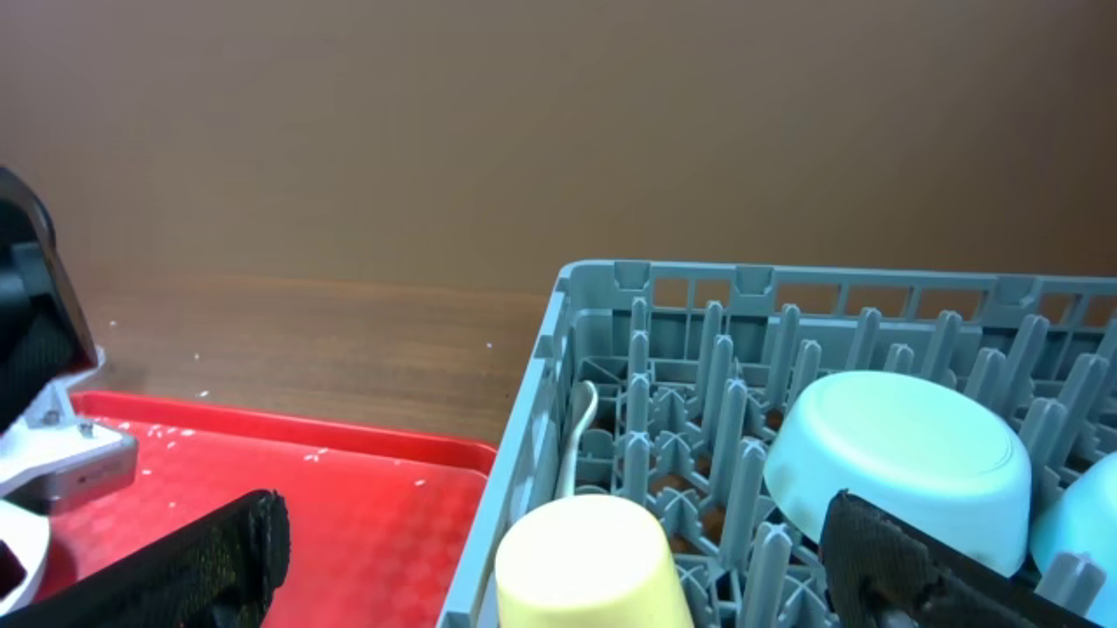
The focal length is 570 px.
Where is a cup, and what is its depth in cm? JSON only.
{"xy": [587, 576], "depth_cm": 16.7}
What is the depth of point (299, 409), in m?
0.449
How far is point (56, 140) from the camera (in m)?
0.701
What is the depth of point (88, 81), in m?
0.657
